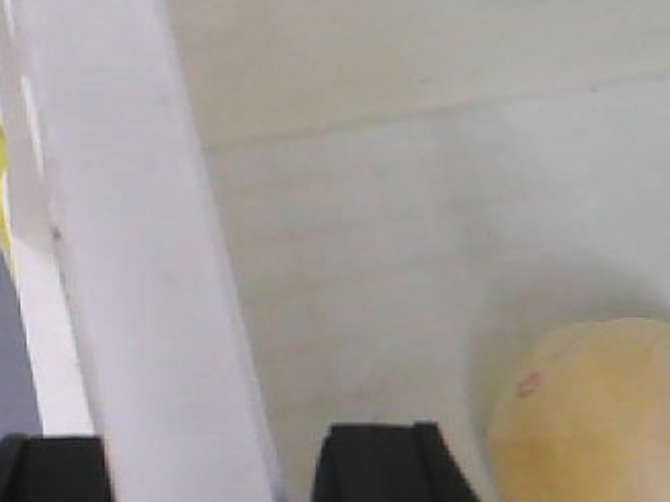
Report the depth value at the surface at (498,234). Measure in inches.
I'd estimate 13.9 in.

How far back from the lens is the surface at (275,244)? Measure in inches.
13.3 in from the camera.

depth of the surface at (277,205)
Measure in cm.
About 34.3 cm.

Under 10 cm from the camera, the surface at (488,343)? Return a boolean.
false

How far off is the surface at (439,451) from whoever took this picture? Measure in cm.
10.2 cm from the camera.

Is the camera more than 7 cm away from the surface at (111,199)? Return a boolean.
true

